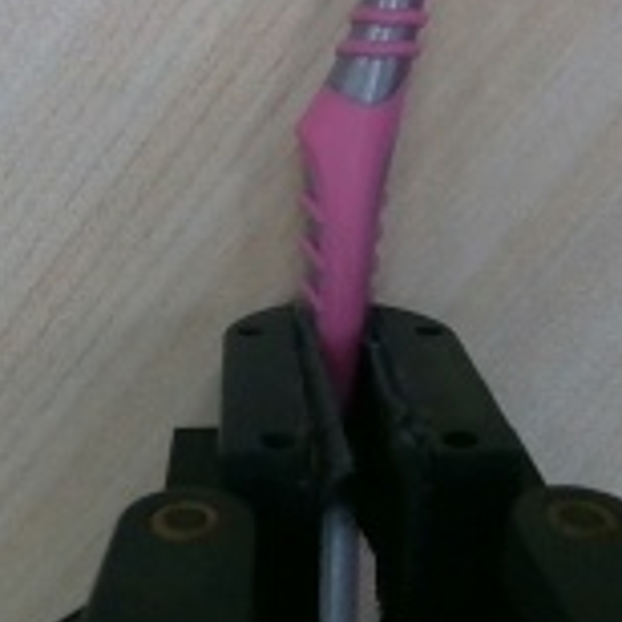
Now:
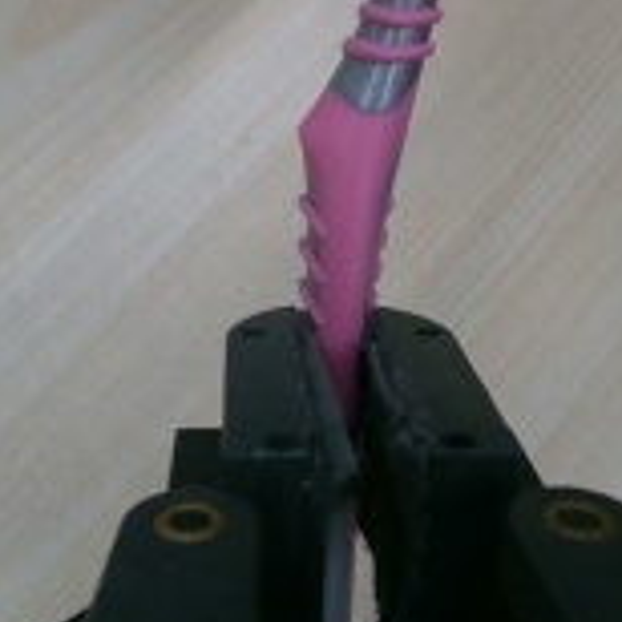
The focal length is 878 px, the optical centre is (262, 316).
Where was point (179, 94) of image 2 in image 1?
out of view
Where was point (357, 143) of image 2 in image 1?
moved
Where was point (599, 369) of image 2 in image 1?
out of view
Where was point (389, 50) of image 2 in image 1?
moved
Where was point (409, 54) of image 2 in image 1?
moved
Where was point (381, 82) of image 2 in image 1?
moved
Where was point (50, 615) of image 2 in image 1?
out of view
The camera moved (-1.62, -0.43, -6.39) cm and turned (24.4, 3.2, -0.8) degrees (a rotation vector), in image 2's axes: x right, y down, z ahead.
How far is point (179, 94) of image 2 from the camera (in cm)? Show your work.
In image 1: out of view, so can't triangulate
Depth by eye ≈ 18.4 cm
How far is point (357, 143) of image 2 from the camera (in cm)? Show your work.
In image 1: it moved, so can't triangulate
Depth by eye ≈ 8.9 cm
